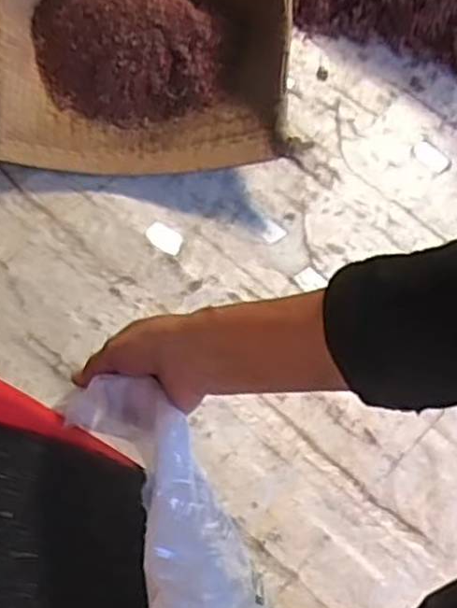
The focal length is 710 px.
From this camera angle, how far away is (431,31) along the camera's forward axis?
1.956 m

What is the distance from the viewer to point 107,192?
157.4cm

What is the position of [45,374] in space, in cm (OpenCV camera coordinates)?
(-35.4, 13.8, 133.3)

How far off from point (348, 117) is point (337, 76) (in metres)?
0.153

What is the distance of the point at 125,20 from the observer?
1663mm

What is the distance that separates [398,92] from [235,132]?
0.484m

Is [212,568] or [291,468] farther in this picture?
[291,468]

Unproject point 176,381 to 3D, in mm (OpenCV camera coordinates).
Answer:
(-36, 54, 478)

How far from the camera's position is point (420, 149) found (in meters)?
1.746

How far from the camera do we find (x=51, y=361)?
1.344 m

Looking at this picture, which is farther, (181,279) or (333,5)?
(333,5)

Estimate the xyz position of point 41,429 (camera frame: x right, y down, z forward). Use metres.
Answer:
(-0.141, 0.095, 0.516)

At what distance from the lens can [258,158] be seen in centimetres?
159.3

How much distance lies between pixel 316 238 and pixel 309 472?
524 millimetres

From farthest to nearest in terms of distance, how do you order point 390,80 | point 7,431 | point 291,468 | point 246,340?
point 390,80
point 291,468
point 7,431
point 246,340

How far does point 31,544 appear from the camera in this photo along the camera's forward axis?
469 mm

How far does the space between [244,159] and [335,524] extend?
80.1 cm

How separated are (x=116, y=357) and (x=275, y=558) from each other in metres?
0.830

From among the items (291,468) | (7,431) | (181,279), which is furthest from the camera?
(181,279)

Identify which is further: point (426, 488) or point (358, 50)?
point (358, 50)

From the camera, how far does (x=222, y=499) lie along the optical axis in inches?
49.43

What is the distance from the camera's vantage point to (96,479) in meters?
0.539

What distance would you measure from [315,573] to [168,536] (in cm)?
82.9
